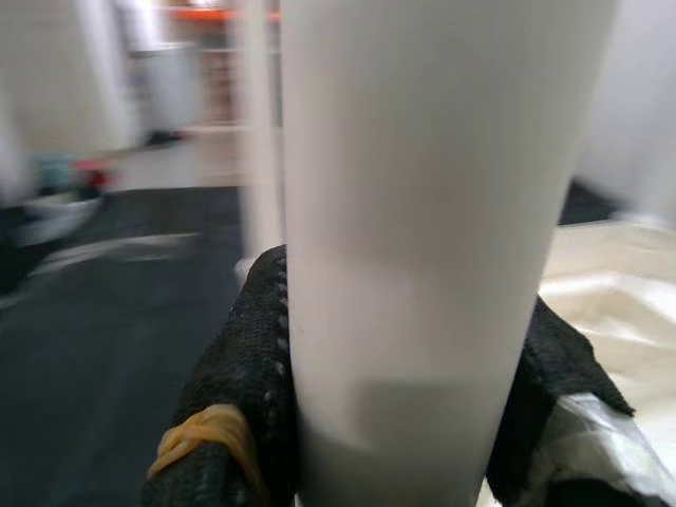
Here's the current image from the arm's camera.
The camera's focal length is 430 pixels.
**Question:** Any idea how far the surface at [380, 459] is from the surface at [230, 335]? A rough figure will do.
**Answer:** Around 0.03 meters

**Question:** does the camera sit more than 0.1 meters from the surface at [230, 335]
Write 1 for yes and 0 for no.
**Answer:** 0

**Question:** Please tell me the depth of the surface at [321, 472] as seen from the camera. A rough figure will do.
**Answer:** Around 0.06 meters

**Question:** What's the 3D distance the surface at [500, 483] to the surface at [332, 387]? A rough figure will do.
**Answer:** Around 0.03 meters

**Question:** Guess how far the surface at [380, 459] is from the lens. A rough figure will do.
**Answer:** Around 0.06 meters

